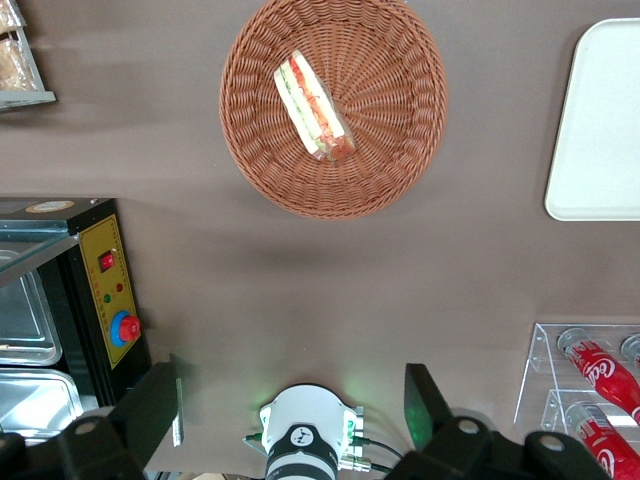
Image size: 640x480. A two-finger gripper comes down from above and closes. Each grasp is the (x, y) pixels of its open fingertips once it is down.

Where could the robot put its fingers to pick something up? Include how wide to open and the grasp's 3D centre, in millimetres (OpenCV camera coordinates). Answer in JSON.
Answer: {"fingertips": [[289, 131], [342, 103]], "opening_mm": 72, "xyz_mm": [-8, -154, 467]}

